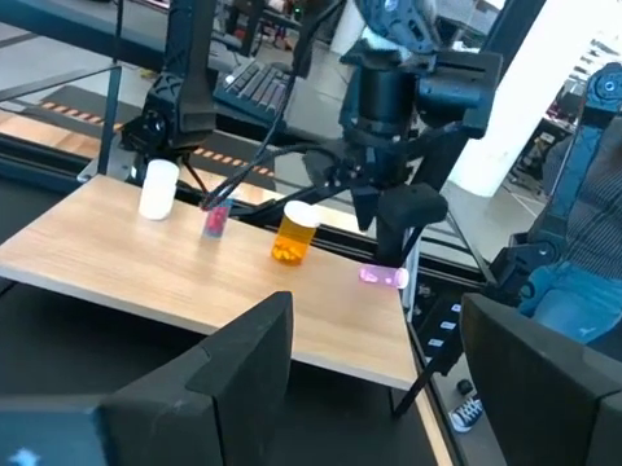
Prompt: From the camera, which is not to the left of the other, the white cap seen at (162,170) or the pink white-capped bottle seen at (376,273)?
Response: the pink white-capped bottle

Prompt: Which side border of the image, left or right, has more space between it and the white cap seen at (162,170)?
Response: right

